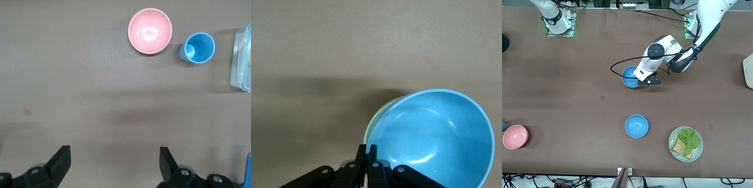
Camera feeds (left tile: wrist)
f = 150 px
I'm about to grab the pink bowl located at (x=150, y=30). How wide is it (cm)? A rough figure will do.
approximately 14 cm
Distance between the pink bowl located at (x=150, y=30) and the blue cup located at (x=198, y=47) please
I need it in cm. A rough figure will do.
approximately 17 cm
